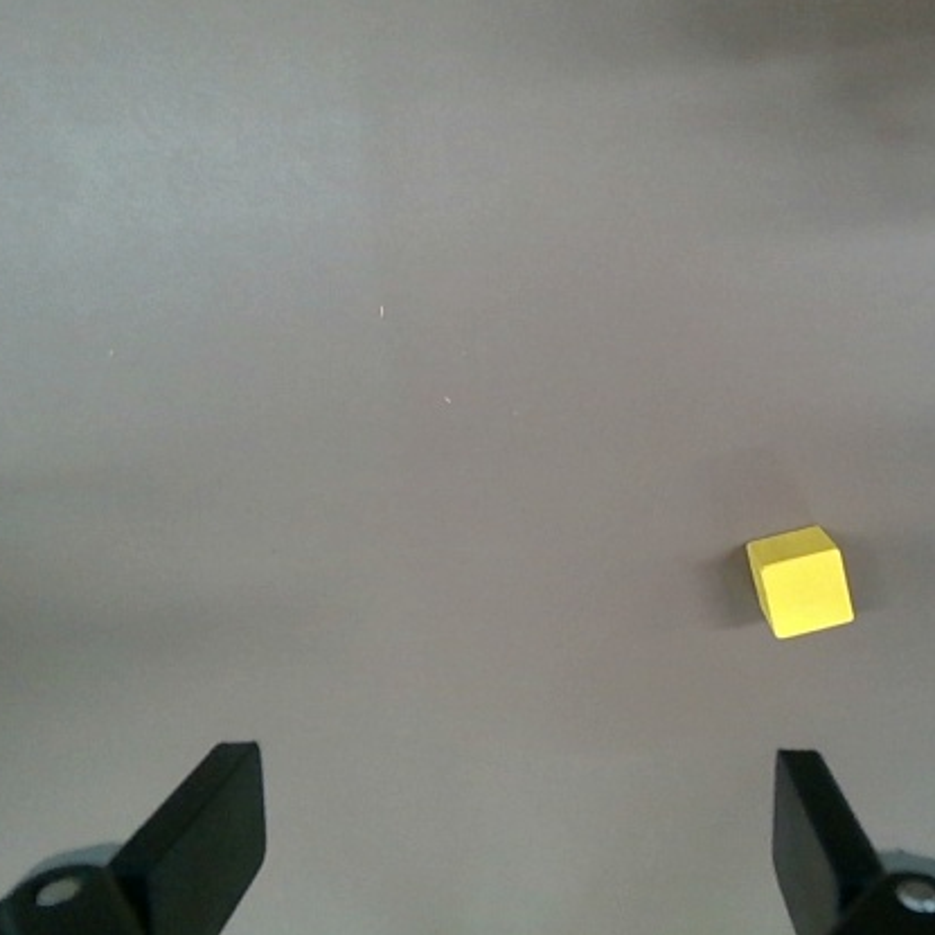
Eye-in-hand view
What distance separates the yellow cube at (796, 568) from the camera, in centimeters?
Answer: That's 52.2 cm.
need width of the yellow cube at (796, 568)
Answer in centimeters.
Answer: Somewhere near 5.4 cm.
